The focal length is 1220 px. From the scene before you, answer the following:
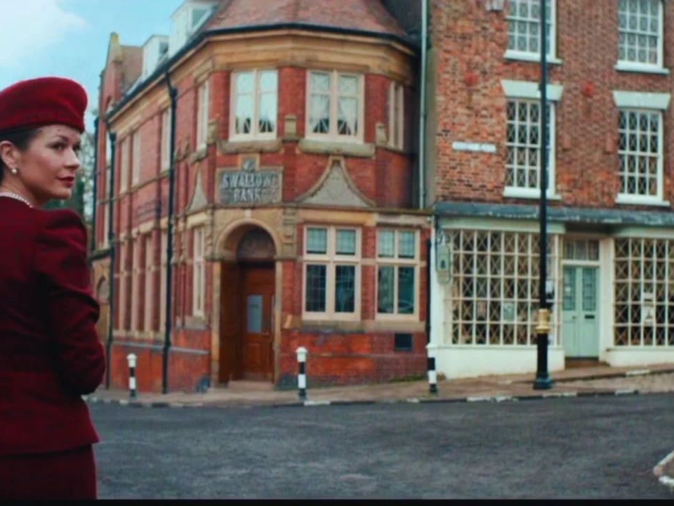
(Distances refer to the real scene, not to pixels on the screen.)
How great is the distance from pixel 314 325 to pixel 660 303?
8.05m

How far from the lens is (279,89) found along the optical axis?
24.8m

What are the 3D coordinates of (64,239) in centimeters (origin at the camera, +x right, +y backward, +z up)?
(-70, -314, 4)

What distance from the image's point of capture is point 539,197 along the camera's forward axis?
25.8 m

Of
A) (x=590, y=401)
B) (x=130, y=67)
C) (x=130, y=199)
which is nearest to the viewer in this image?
(x=590, y=401)

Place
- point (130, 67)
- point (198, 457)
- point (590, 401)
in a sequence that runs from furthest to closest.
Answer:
point (130, 67) > point (590, 401) > point (198, 457)

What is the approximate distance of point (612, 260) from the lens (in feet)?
87.6

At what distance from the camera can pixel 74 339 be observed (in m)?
3.08

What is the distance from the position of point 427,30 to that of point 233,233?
5.90 meters

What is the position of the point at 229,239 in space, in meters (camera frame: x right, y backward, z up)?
(-2.24, -25.43, 0.28)

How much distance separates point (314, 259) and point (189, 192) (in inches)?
182

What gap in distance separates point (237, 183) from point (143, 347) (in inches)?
335

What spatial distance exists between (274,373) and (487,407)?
7589mm

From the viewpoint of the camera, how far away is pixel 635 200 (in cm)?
2676

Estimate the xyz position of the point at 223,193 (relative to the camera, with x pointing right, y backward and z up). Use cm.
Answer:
(-234, -2530, 123)

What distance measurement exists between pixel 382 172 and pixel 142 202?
10.1 m

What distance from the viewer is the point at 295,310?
24464mm

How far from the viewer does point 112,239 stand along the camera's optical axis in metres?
37.4

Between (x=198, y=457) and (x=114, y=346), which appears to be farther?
(x=114, y=346)

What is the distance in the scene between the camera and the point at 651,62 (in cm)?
2737

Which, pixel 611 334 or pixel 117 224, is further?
pixel 117 224

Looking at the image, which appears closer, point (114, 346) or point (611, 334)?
point (611, 334)

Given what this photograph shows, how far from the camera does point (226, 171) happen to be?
25.2m
